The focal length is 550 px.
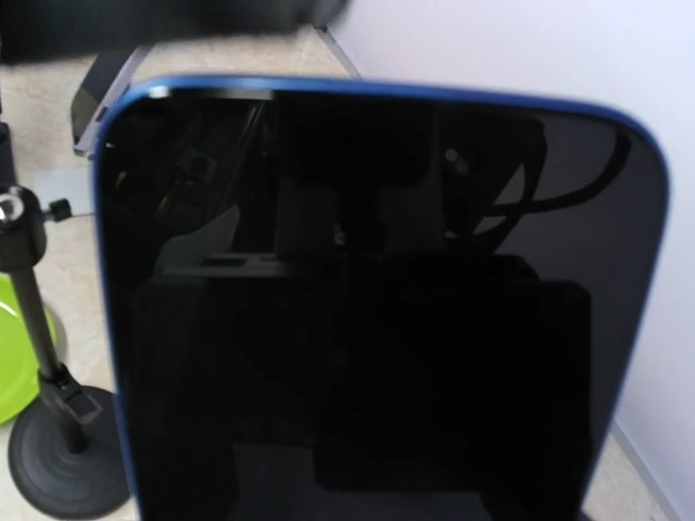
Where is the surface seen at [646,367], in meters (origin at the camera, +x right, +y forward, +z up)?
(0.345, 0.574, -0.121)

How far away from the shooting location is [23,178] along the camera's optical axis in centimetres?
55.4

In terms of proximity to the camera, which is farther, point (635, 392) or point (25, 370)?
point (635, 392)

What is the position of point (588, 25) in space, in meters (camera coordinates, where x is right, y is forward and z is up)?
(0.269, 0.549, 0.258)

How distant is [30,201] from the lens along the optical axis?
0.199 m

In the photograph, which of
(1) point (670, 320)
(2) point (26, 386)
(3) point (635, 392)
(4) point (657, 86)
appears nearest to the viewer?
(2) point (26, 386)

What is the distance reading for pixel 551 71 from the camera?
1.981 feet

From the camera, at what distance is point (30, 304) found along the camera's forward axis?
0.750ft

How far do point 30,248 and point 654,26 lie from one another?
568mm

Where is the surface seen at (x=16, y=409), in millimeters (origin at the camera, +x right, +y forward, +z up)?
(-265, 405, -121)

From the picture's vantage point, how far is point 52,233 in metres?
0.525

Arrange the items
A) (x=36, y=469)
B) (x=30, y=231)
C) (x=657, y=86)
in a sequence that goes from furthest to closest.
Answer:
(x=657, y=86) → (x=36, y=469) → (x=30, y=231)

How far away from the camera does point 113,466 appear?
406 millimetres

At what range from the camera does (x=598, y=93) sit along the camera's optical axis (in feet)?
1.834

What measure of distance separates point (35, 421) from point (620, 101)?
63.8cm

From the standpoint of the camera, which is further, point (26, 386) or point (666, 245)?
point (666, 245)

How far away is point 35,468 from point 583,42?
0.672 meters

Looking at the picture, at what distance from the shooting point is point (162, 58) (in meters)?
0.753

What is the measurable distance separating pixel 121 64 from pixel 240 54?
0.411 metres

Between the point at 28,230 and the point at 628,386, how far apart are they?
63.0 cm

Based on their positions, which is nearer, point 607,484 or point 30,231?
point 30,231

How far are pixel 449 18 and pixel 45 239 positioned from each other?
658 millimetres

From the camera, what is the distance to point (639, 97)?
1.708 feet
